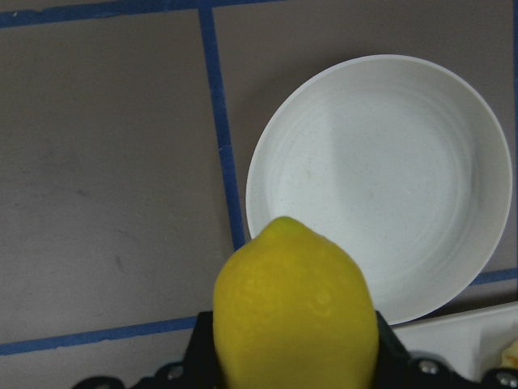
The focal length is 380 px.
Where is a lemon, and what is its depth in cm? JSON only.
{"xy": [295, 324], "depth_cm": 12.5}
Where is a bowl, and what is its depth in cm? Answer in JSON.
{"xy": [384, 154], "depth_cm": 29.1}
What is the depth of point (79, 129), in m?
0.272
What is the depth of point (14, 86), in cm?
26.3
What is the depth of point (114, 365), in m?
0.306
